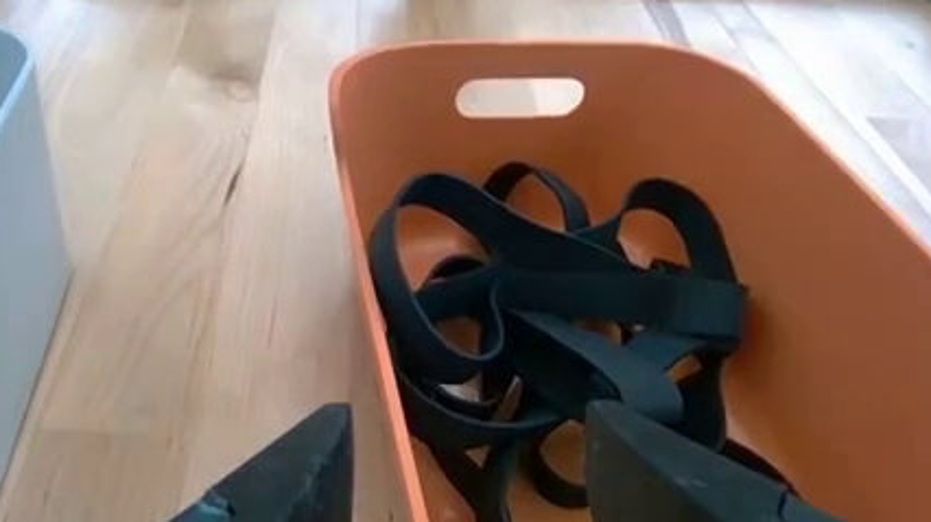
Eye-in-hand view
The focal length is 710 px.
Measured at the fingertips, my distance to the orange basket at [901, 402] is 15 centimeters.
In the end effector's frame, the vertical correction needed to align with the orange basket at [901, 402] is 3 centimeters down.
